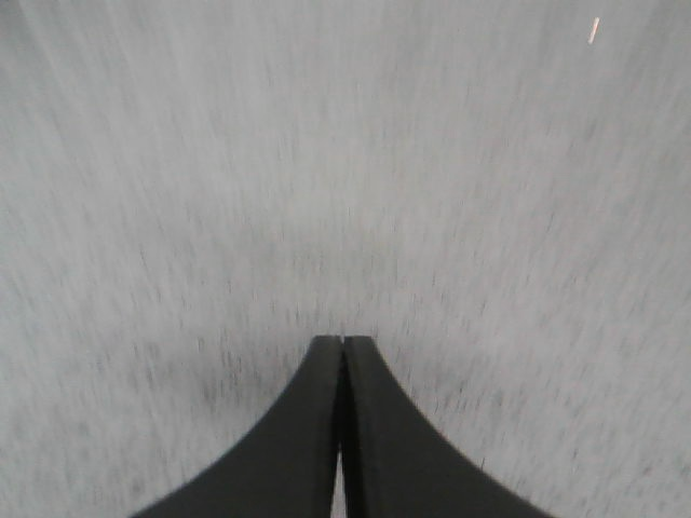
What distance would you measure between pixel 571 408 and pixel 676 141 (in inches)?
9.28

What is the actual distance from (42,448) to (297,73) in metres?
0.313

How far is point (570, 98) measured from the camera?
1.392 feet

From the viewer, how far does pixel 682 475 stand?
10.97 inches

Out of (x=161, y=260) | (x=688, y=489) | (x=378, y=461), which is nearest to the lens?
(x=378, y=461)

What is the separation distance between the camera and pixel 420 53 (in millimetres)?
447

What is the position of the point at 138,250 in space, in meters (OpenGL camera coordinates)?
(-0.131, -0.003, -0.344)

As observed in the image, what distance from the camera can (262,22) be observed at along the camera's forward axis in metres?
0.462

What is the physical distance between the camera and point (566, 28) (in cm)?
46.5

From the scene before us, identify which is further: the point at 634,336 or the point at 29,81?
the point at 29,81

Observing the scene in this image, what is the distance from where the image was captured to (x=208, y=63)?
17.20 inches

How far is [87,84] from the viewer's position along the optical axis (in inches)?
16.48

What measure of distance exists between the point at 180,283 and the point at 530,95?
0.994ft

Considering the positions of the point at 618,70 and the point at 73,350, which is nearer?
the point at 73,350

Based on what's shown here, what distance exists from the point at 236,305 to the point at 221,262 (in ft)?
0.107

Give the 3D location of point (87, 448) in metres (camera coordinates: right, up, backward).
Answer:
(-0.133, -0.105, -0.280)

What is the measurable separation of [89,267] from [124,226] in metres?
0.035

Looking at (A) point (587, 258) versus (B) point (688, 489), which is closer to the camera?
(B) point (688, 489)

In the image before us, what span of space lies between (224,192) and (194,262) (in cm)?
5.8

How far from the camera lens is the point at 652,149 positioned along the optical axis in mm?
399

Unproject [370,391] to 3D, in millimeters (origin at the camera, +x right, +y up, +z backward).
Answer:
(5, -24, -88)

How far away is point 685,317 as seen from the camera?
32.7 cm

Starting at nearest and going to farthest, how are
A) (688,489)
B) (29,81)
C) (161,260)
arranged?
(688,489) < (161,260) < (29,81)
